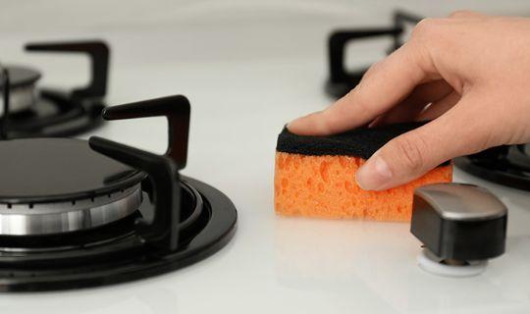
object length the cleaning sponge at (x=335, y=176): 9 centimeters
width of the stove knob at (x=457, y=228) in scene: 4 centimeters
